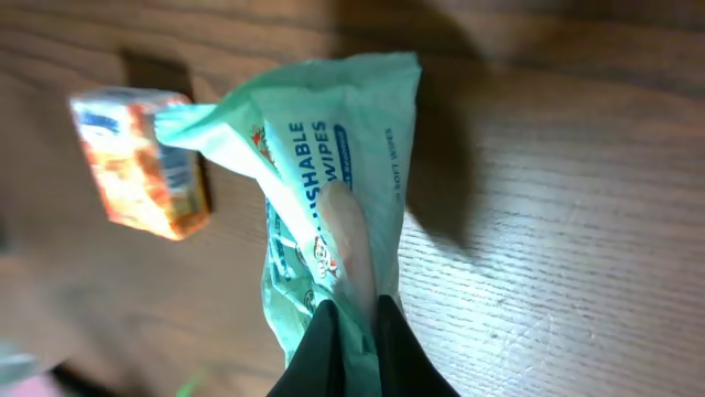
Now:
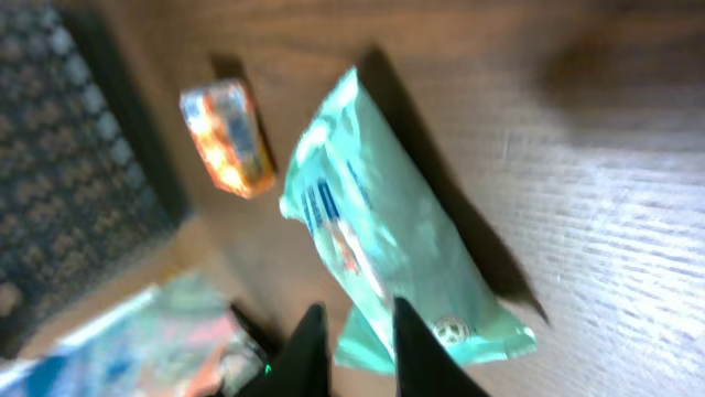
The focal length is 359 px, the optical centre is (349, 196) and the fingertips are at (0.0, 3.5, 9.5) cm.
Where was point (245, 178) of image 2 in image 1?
[171, 216]
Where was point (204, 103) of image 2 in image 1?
[130, 115]
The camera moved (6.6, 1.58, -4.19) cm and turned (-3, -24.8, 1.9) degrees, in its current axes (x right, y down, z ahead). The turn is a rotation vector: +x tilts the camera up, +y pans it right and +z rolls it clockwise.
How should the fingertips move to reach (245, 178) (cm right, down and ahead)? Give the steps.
In image 1: (171, 216)
Lens distortion: small
With the camera's turn undone = (171, 216) rotated by (3, 24.8, -1.9) degrees = (340, 199)
Disparity in x = 340 − 245 = 95 px
Pixels from centre = 340 − 349 = -9 px
Depth = (focal length × move right − pixels from centre × move ahead) ÷ disparity = (359 × 6.6 − (-9) × (-4.19)) ÷ 95 = (2369.4 − 37.71) ÷ 95 = 2331.69 ÷ 95 = 24.5 cm
Right of the camera = (x − centre x) × depth ÷ focal length = (245 − 349) × 24.5 ÷ 359 = -7.1 cm
Down from the camera = (y − centre y) × depth ÷ focal length = (178 − 196) × 24.5 ÷ 359 = -1.2 cm
From the fingertips = (right, down, depth) − fingertips = (-7.1, -1.2, 24.5) − (0.0, 3.5, 9.5) = (-7.1, -4.7, 15.0) cm
Would closing now pinch that exact spot? no
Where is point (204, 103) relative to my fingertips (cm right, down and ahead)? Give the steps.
In image 1: (130, 115)
Lens distortion: small
With the camera's turn undone = (130, 115) rotated by (3, 24.8, -1.9) degrees = (304, 112)
Disparity in x = 304 − 204 = 100 px
Pixels from centre = 304 − 349 = -45 px
Depth = (focal length × move right − pixels from centre × move ahead) ÷ disparity = (359 × 6.6 − (-45) × (-4.19)) ÷ 100 = (2369.4 − 188.55) ÷ 100 = 2180.85 ÷ 100 = 21.8 cm
Right of the camera = (x − centre x) × depth ÷ focal length = (204 − 349) × 21.8 ÷ 359 = -8.8 cm
Down from the camera = (y − centre y) × depth ÷ focal length = (103 − 196) × 21.8 ÷ 359 = -5.6 cm
From the fingertips = (right, down, depth) − fingertips = (-8.8, -5.6, 21.8) − (0.0, 3.5, 9.5) = (-8.8, -9.1, 12.3) cm
Would closing now pinch that exact spot? no
